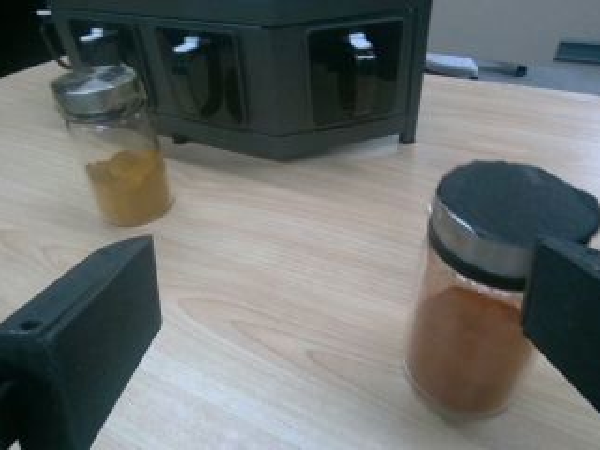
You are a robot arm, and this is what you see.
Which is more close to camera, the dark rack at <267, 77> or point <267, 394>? Point <267, 394>
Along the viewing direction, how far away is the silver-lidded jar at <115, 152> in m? 0.318 m
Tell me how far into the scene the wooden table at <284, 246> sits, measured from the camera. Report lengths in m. 0.326 m
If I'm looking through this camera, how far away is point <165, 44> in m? 0.393 m
